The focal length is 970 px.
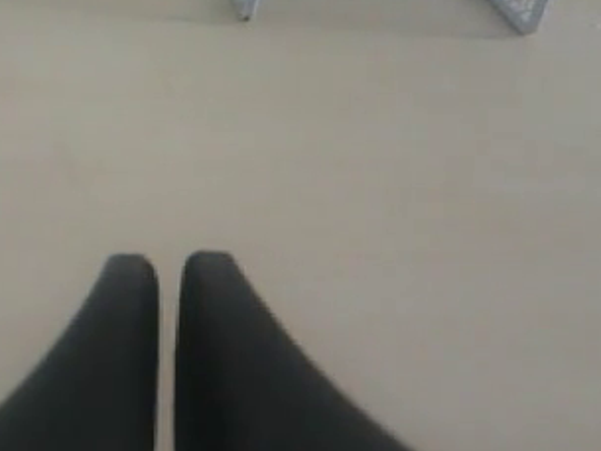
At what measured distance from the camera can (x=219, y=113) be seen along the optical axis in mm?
519

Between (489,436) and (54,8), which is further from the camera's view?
(54,8)

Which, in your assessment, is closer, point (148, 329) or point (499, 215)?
point (148, 329)

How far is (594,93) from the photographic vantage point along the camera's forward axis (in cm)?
62.8

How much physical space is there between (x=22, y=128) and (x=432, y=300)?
0.212 metres

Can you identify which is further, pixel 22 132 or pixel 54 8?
pixel 54 8

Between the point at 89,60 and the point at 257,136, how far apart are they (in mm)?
113

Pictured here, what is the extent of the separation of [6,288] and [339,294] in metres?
0.139

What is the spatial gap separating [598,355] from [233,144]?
192mm

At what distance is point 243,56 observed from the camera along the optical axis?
579 millimetres

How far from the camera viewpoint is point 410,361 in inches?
15.70

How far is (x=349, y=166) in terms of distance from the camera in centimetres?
50.3

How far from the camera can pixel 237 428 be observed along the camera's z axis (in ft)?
0.257

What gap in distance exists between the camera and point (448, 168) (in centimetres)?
52.0

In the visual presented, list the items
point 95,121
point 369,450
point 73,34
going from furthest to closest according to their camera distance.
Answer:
point 73,34, point 95,121, point 369,450

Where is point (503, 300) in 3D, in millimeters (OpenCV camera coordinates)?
(86, 31, 443)

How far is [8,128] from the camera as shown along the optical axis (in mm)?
467

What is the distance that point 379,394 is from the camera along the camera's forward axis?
380 millimetres

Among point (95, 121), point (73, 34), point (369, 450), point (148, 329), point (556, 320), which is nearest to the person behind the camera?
point (369, 450)

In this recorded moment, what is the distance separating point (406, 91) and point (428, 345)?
0.216 meters

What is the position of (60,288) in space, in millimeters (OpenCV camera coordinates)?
(-96, 26, 386)

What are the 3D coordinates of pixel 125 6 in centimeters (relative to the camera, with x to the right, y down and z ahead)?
(-11.1, -13.9, 60.2)

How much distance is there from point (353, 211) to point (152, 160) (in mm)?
100
